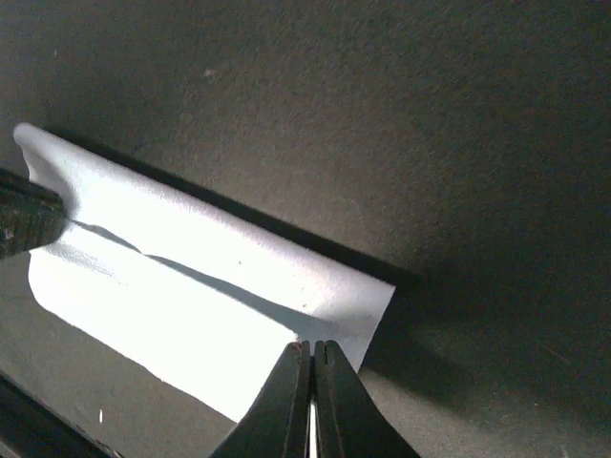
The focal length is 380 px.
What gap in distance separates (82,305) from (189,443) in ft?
0.217

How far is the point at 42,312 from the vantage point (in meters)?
0.156

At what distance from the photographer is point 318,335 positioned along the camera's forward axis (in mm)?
102

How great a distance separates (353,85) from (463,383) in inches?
3.14

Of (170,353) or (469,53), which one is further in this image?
(170,353)

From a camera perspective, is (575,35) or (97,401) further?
(97,401)

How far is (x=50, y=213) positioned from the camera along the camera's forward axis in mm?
124

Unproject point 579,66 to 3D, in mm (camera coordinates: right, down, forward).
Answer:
(55, -32, 73)

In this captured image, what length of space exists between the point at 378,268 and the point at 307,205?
0.025 metres

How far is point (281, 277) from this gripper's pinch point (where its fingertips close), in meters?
0.023

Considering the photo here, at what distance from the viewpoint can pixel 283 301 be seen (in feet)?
0.340

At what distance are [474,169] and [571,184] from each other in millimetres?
19

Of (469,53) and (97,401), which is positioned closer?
(469,53)

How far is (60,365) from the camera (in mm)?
160

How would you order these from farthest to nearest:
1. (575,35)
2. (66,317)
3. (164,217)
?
1. (66,317)
2. (164,217)
3. (575,35)

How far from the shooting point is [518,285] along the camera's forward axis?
0.280 feet

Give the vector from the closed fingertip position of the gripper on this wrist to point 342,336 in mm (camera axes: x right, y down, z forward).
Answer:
(8, -5, 4)

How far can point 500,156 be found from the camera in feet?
0.266

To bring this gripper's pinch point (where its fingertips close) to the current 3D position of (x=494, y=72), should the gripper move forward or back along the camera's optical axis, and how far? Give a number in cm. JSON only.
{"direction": "back", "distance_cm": 1.7}

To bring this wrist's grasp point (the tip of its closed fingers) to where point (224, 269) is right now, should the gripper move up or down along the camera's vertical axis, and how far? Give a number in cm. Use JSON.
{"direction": "up", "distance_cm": 2.2}

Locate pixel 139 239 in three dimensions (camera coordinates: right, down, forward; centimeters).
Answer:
(-5.2, 0.3, 12.1)

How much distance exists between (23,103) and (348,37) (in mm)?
121

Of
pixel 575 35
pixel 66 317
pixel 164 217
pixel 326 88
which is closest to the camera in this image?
pixel 575 35

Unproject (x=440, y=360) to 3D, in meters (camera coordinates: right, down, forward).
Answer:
(0.036, 0.034, 0.096)

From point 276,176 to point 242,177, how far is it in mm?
11

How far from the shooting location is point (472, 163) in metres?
0.084

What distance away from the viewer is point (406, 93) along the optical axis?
8.6 cm
